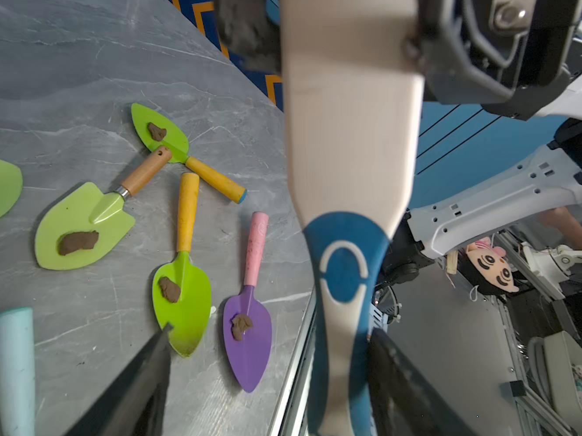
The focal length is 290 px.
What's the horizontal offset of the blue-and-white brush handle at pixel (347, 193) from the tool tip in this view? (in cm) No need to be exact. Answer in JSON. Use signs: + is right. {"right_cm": 2}
